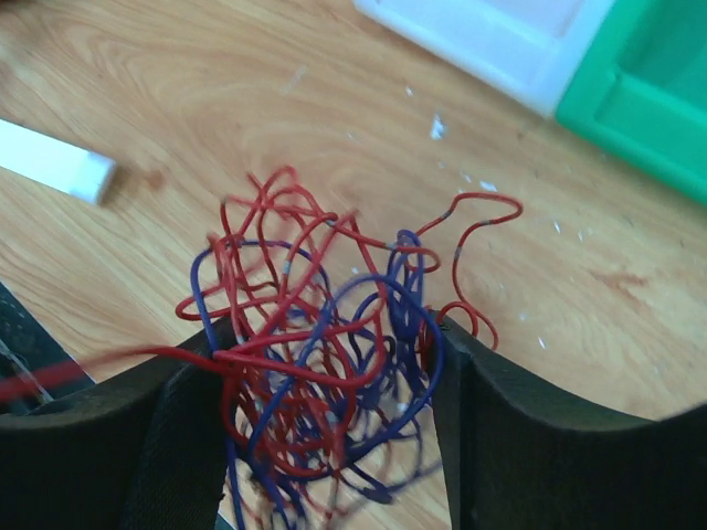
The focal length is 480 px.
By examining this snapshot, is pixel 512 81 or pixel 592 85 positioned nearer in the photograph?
pixel 592 85

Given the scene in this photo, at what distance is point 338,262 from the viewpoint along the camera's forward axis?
0.816ft

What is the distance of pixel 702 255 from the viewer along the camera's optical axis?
0.665 ft

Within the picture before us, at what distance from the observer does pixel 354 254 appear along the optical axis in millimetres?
247

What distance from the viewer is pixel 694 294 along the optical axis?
0.200 m

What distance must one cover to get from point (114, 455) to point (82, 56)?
1.189ft

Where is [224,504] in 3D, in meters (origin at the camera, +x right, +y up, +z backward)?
(-0.029, -0.055, -0.109)

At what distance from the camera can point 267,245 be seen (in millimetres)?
258

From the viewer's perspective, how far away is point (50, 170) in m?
0.291

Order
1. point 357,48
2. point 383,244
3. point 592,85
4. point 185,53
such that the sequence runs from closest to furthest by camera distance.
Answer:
point 592,85
point 383,244
point 357,48
point 185,53

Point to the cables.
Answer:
(291, 387)

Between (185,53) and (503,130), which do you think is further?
(185,53)

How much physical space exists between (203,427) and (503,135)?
204mm

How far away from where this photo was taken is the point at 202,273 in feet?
0.885

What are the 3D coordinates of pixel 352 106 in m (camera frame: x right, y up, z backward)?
(0.000, 0.089, -0.266)

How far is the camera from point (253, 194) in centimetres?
27.2

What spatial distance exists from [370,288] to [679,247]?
0.140 m

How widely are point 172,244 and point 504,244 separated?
0.186 m
